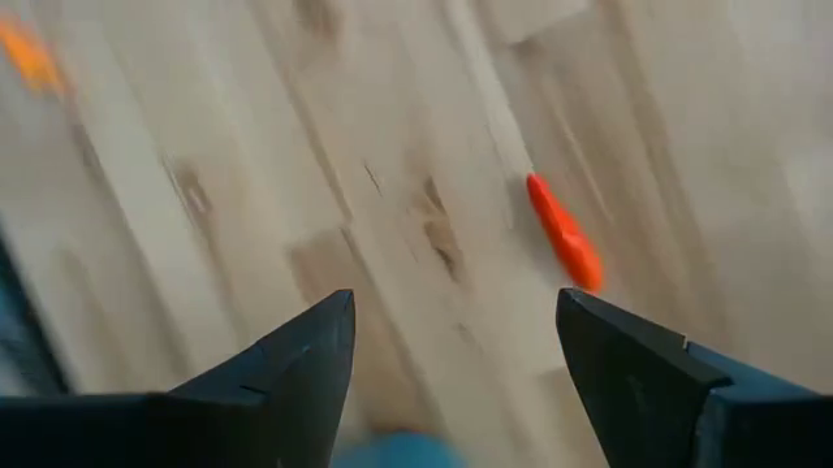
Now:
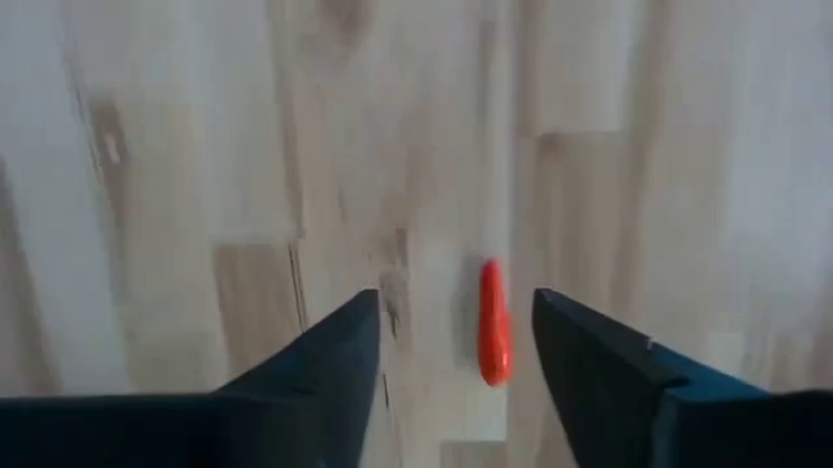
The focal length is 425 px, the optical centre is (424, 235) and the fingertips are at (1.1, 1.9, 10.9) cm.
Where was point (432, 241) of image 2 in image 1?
[458, 179]
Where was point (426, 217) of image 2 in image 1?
[445, 162]
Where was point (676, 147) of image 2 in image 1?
out of view
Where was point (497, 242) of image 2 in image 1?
[518, 160]
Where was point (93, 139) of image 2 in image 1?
[183, 197]
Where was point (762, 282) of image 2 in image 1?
out of view
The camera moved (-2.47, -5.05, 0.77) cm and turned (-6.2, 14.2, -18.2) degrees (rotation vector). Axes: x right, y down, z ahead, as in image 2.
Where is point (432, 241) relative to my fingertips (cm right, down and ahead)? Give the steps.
Same point in image 1: (458, 179)
Lens distortion: small
Corrected for the turn = (458, 179) rotated by (6.2, -14.2, 18.2) degrees = (377, 128)
Disparity in y = 128 - 241 = -113 px
Pixels from centre = 128 - 235 = -107 px
Depth = (focal length × move down - pixels from centre × move ahead) / disparity = (425 × (-5.05) - (-107) × 0.77) / (-113) = (-2146.25 - (-82.39)) / (-113) = -2063.86 / (-113) = 18.3 cm
Right of the camera = (x - centre x) × depth / focal length = (432 - 424) × 18.3 / 425 = 0.3 cm
Down from the camera = (y - centre y) × depth / focal length = (241 - 235) × 18.3 / 425 = 0.3 cm
From the fingertips = (right, down, depth) - fingertips = (0.3, 0.3, 18.3) - (1.1, 1.9, 10.9) = (-0.8, -1.6, 7.4) cm
If I closed now, would that point be between the fingertips? no
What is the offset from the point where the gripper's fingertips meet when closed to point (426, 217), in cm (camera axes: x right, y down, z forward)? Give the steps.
Same point in image 1: (445, 162)
Lens distortion: small
Corrected for the turn = (445, 162) rotated by (6.2, -14.2, 18.2) degrees = (370, 107)
Disparity in y = 107 - 217 = -110 px
Pixels from centre = 107 - 235 = -128 px
Depth = (focal length × move down - pixels from centre × move ahead) / disparity = (425 × (-5.05) - (-128) × 0.77) / (-110) = (-2146.25 - (-98.56)) / (-110) = -2047.69 / (-110) = 18.6 cm
Right of the camera = (x - centre x) × depth / focal length = (426 - 424) × 18.6 / 425 = 0.1 cm
Down from the camera = (y - centre y) × depth / focal length = (217 - 235) × 18.6 / 425 = -0.8 cm
From the fingertips = (right, down, depth) - fingertips = (0.1, -0.8, 18.6) - (1.1, 1.9, 10.9) = (-1.0, -2.7, 7.7) cm
If I closed now, would that point be between the fingertips? no
